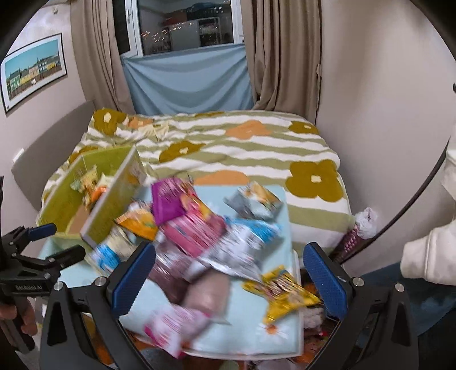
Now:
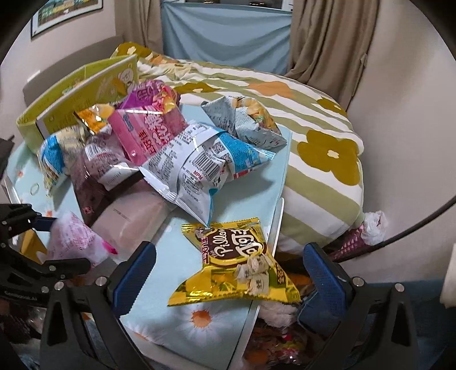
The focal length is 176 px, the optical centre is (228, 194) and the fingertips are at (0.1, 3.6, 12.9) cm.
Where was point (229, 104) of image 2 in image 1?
[243, 196]
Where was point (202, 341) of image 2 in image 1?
[279, 341]
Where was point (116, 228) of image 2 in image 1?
[209, 302]
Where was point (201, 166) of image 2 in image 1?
[248, 252]
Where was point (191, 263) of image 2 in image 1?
[260, 304]
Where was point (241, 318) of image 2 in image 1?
[294, 321]
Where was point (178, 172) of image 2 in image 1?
[237, 260]
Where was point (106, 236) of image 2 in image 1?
[202, 309]
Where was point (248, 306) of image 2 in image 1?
[296, 314]
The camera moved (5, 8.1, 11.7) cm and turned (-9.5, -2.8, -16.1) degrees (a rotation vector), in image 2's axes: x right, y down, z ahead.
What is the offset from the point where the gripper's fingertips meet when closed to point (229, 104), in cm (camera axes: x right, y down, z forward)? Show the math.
Match in image 1: (243, 196)
Lens distortion: too large to triangulate
Estimated depth ≈ 21.6 cm
Right of the camera ≈ 0.2 cm
Down from the camera ≈ -12.3 cm
Offset = (right, down, depth) - fingertips = (0.2, -12.3, 21.6) - (0.1, 3.6, 12.9) = (0.1, -15.9, 8.7) cm
Between the fingers? no
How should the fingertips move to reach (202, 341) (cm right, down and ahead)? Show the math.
Match in image 1: (279, 341)
Lens distortion: too large to triangulate
Estimated depth ≈ 11.5 cm
Right of the camera ≈ -2.3 cm
Down from the camera ≈ 13.3 cm
Offset = (right, down, depth) - fingertips = (-2.3, 13.3, 11.5) - (0.1, 3.6, 12.9) = (-2.4, 9.7, -1.4) cm
Between the fingers? no
